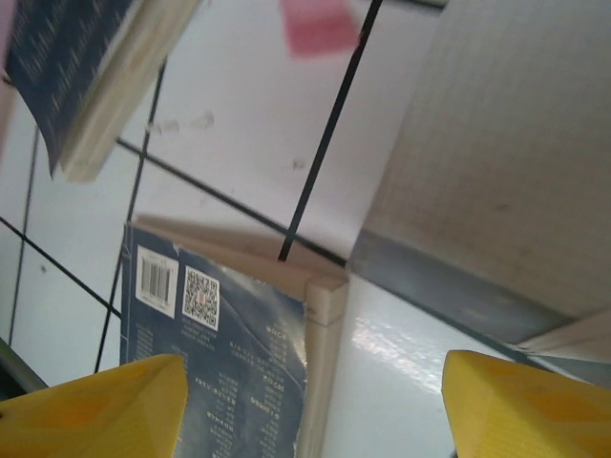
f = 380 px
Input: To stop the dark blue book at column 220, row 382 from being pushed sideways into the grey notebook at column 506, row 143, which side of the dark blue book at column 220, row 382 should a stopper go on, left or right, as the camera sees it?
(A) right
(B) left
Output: (A) right
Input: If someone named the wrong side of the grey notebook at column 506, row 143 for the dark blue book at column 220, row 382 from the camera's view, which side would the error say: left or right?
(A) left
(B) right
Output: (B) right
